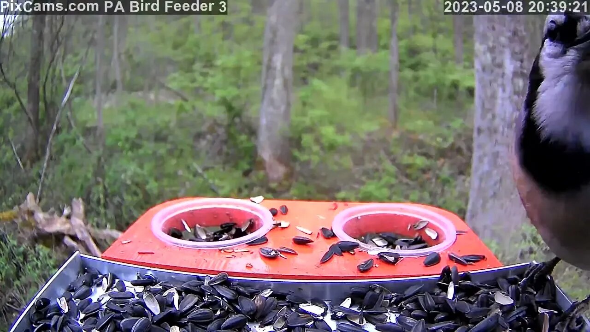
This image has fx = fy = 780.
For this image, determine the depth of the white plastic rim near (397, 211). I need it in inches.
About 20 in.

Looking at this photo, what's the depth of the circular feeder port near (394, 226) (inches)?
About 20 in.

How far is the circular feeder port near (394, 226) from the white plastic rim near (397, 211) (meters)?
About 0.01 m.

